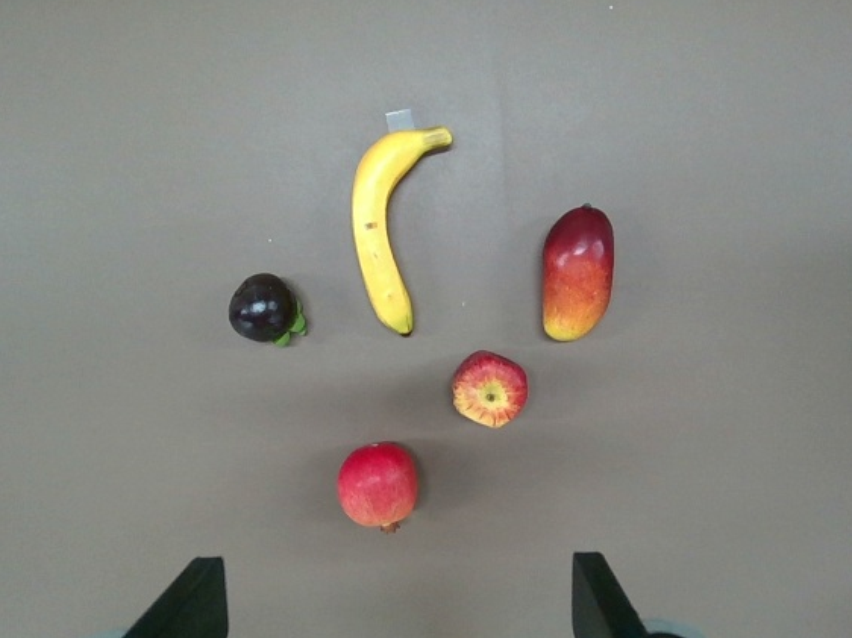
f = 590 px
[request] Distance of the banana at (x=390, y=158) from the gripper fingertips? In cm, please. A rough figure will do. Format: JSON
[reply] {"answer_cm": 42}
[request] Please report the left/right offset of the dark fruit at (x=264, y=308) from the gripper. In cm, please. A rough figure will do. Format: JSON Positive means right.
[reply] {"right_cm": -15}
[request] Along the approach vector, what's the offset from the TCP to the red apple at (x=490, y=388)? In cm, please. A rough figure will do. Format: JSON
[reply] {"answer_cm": 36}
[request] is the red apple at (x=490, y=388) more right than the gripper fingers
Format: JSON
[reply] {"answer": true}
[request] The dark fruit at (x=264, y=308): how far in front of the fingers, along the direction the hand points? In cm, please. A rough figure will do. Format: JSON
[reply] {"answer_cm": 36}
